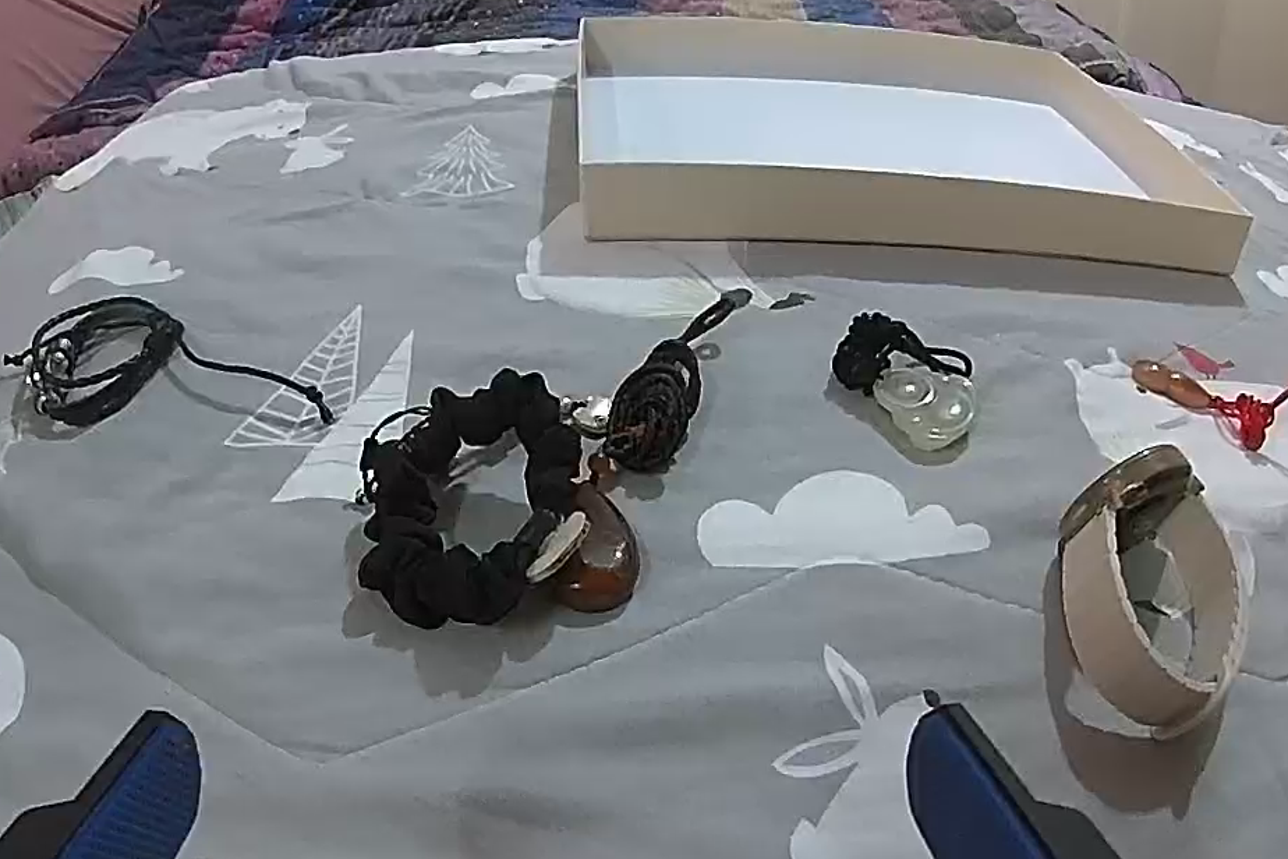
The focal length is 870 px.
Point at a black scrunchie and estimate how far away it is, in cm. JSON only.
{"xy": [427, 579], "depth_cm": 20.5}
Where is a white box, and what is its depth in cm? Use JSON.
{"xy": [714, 126], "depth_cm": 42.9}
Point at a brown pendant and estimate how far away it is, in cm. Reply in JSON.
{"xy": [598, 579], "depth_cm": 21.0}
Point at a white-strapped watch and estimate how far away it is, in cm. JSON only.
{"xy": [1147, 504], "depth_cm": 19.0}
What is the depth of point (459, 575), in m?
0.202
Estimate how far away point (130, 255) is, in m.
0.364
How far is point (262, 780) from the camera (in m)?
0.181
